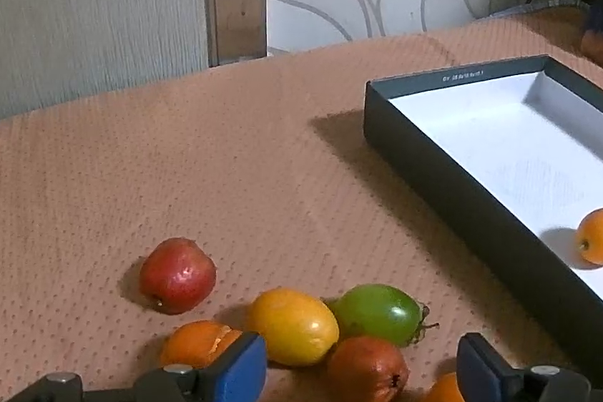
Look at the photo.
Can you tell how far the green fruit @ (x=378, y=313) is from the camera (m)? 0.223 m.
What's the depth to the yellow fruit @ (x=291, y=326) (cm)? 21.2 cm.
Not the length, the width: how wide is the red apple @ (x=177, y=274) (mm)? 33 mm.
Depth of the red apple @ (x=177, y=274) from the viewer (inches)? 8.9 in.
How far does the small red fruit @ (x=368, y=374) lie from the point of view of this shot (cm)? 19.9 cm.
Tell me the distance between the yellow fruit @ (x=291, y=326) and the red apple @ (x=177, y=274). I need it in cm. 5.9 cm.
